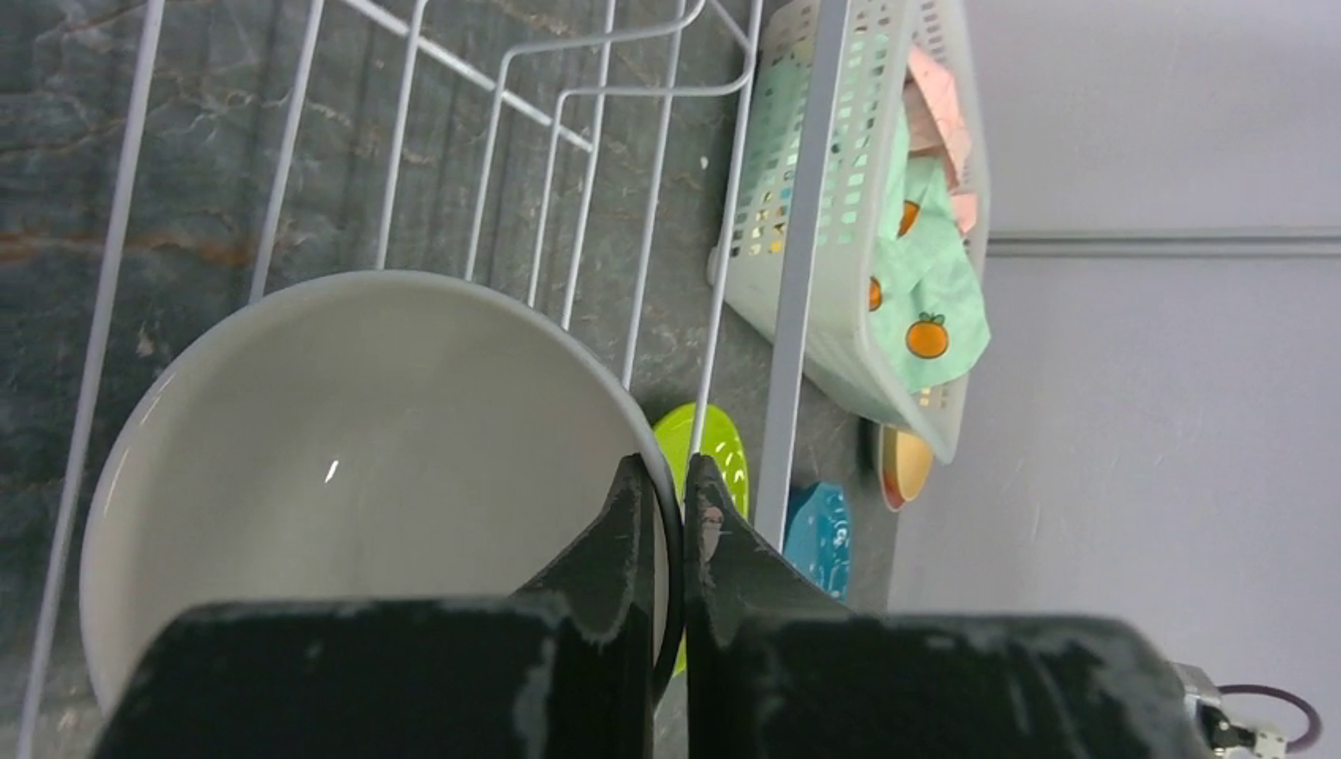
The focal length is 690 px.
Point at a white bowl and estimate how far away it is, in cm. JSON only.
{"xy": [375, 443], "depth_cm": 17.2}
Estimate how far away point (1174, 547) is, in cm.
79.6
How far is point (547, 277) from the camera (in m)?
0.28
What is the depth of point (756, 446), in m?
0.48
